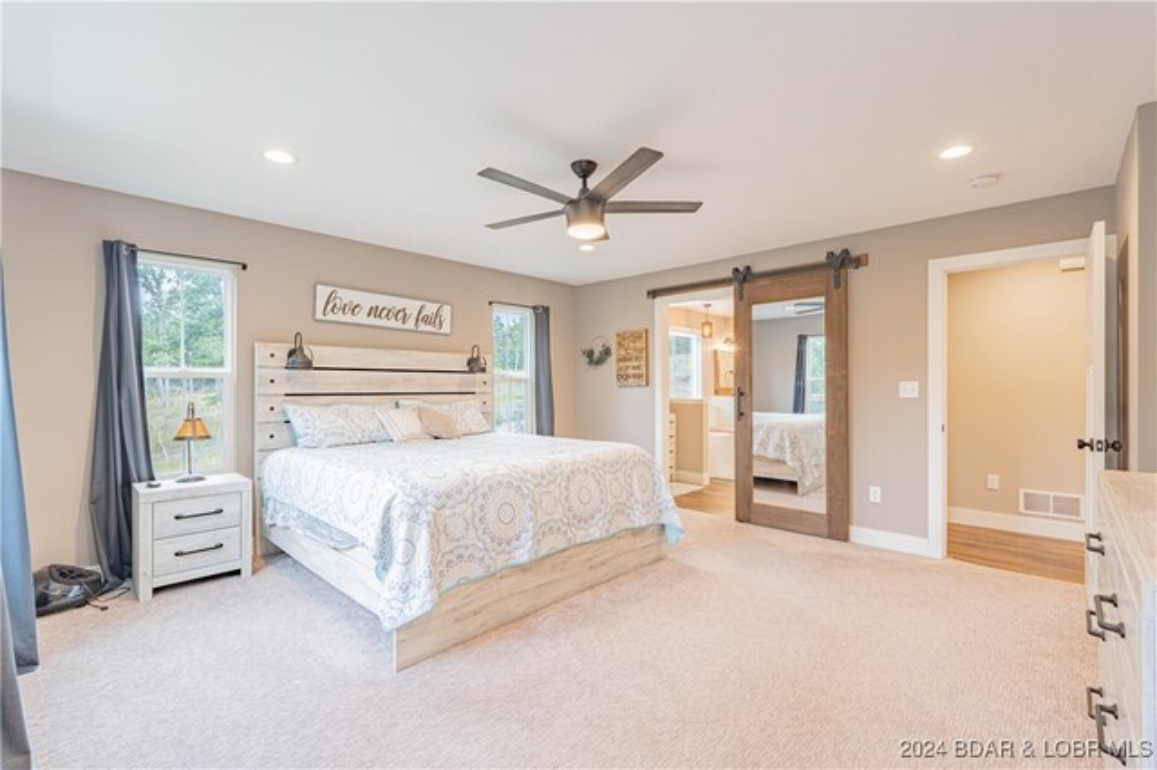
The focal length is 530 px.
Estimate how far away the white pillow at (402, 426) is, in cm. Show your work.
Opposite edges: (377, 410), (427, 437)
Actual size ~ 44.2 cm
Size in the image = sqrt((427 - 377)**2 + (437 - 410)**2) = 57 px
Distance = focal length * actual size / size in the image = 530 * 44.2 / 57 = 411.0 cm
